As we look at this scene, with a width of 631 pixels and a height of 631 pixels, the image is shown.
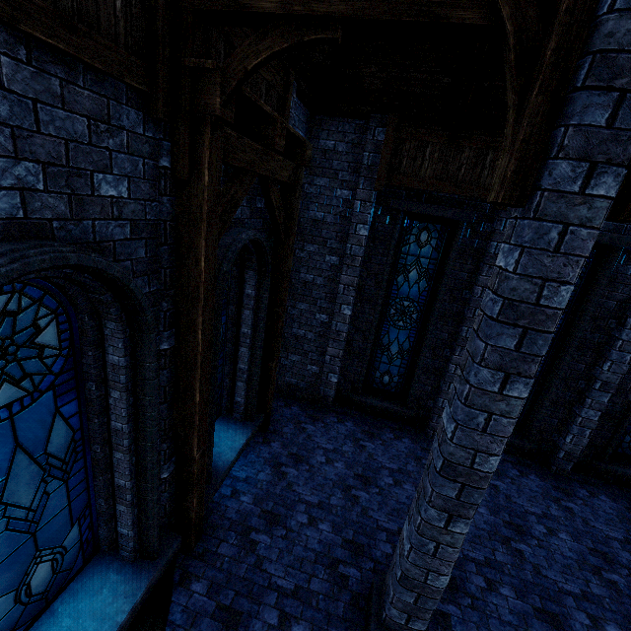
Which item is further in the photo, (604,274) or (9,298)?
(604,274)

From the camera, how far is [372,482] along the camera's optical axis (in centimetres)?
663

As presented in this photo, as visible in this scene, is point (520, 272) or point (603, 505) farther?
point (603, 505)

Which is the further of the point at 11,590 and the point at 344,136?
the point at 344,136

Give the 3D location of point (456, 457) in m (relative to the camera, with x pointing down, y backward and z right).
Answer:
(1.35, -2.99, 1.34)

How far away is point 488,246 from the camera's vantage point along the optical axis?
671 cm

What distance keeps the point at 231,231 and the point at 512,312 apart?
365 centimetres

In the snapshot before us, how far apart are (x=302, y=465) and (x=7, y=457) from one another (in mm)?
5123

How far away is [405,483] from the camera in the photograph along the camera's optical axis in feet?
22.1

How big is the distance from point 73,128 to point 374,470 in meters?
7.33

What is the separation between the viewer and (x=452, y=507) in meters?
3.16

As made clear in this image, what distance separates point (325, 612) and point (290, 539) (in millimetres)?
1105

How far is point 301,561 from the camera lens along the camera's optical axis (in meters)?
4.96

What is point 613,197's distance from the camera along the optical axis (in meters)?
2.19

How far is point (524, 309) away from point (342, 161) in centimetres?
566

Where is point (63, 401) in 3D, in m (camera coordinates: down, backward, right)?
(0.83, -3.05, -2.43)

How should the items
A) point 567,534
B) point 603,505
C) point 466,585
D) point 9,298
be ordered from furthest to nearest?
1. point 603,505
2. point 567,534
3. point 466,585
4. point 9,298

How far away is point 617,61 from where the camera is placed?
195 cm

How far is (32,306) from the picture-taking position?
2572 mm

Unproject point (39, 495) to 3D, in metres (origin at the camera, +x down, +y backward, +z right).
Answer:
(1.73, -3.03, -2.65)

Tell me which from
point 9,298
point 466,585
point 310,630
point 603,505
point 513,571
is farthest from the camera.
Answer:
point 603,505

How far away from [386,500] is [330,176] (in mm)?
6926

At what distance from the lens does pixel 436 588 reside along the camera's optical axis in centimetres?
348
